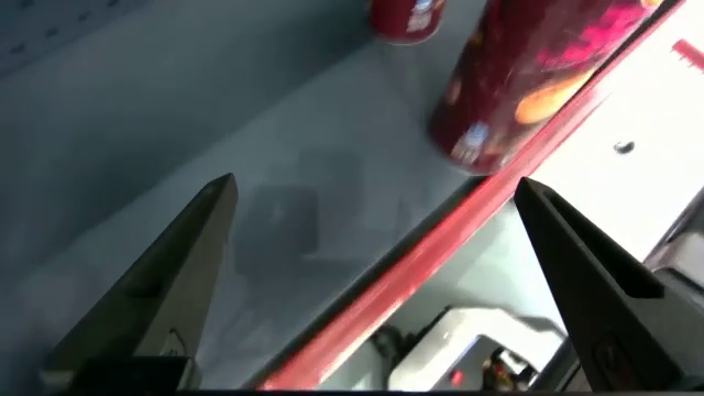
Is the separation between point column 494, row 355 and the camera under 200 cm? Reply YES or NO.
YES
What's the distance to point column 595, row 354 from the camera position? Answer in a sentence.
From the lens, point column 595, row 354 is about 8.6 cm away.
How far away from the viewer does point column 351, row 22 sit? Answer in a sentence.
Point column 351, row 22 is at a depth of 29.7 cm.
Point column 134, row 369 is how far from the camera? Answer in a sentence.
The camera sees point column 134, row 369 at a depth of 6.2 cm.
